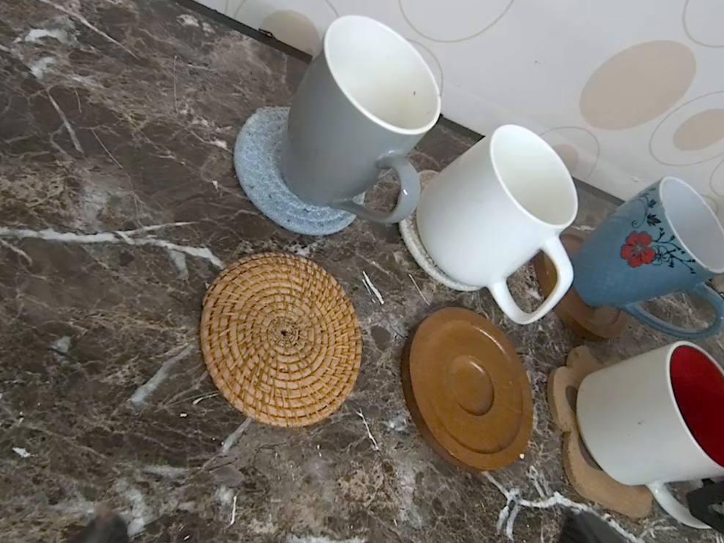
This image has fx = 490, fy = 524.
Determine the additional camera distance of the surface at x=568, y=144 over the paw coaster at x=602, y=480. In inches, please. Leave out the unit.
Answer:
7.3
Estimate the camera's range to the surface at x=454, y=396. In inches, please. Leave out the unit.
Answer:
13.6
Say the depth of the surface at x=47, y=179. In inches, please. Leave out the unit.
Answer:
10.9
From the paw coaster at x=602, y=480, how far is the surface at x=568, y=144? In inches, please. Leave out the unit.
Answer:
13.6
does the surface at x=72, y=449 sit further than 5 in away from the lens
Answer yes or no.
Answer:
Yes.
